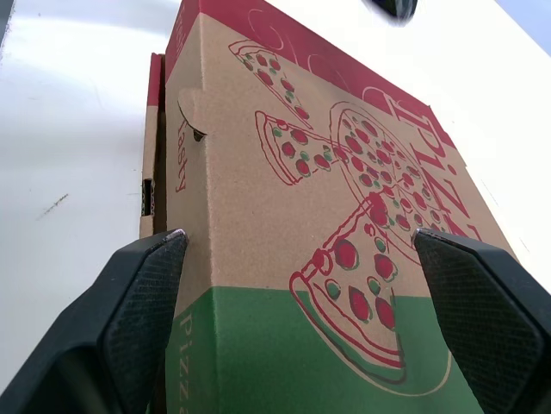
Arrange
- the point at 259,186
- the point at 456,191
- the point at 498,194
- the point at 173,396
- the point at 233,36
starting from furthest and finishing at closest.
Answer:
the point at 498,194 → the point at 456,191 → the point at 233,36 → the point at 259,186 → the point at 173,396

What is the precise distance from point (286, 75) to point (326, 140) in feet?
0.122

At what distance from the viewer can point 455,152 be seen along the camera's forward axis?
9.87 inches

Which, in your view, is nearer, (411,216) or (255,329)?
(255,329)

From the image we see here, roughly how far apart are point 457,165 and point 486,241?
6.4 centimetres

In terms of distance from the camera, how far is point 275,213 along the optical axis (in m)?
0.108

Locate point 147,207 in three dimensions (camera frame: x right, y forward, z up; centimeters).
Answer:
(-5.4, 14.1, 0.1)

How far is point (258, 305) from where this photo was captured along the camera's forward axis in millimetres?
88

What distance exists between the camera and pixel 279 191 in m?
0.115

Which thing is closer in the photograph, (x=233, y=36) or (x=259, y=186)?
(x=259, y=186)

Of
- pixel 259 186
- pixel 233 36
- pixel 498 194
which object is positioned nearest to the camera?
pixel 259 186

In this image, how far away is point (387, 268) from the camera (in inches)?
5.06

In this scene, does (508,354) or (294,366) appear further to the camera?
(294,366)

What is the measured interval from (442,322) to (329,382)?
0.034 m

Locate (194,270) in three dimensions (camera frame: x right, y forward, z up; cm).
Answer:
(-2.2, 9.0, -1.6)

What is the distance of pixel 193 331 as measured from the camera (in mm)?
83

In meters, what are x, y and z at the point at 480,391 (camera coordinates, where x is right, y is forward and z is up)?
(0.044, 0.071, -0.039)

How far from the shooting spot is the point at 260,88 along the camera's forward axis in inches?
5.51

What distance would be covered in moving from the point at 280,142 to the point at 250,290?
62 mm

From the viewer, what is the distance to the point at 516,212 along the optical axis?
0.979ft

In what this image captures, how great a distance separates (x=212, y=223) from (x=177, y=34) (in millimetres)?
110

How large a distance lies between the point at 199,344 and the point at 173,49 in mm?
134

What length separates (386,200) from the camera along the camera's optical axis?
156 mm
